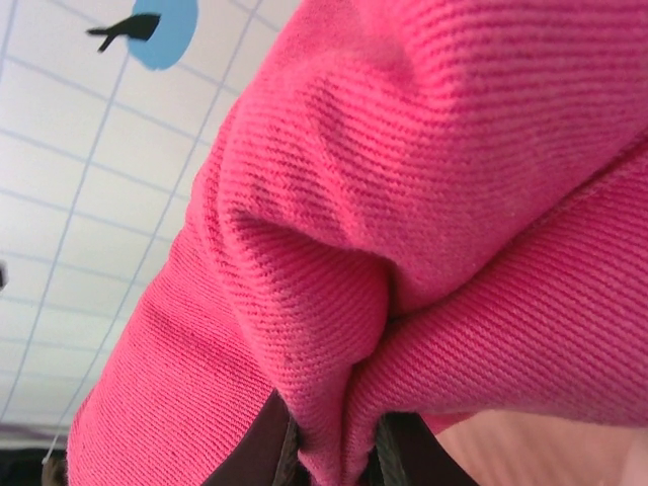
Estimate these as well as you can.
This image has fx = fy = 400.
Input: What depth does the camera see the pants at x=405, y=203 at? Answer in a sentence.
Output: The z-distance from the camera to the pants at x=405, y=203 is 0.05 m.
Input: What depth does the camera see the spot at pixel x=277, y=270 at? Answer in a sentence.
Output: The z-distance from the camera to the spot at pixel x=277, y=270 is 0.06 m.
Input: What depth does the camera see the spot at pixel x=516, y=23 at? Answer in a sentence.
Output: The z-distance from the camera to the spot at pixel x=516, y=23 is 0.04 m.
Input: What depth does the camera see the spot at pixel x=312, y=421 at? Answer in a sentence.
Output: The z-distance from the camera to the spot at pixel x=312, y=421 is 0.06 m.
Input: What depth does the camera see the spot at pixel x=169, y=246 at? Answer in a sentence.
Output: The z-distance from the camera to the spot at pixel x=169, y=246 is 0.49 m.
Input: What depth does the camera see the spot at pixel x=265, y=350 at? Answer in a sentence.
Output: The z-distance from the camera to the spot at pixel x=265, y=350 is 0.06 m.
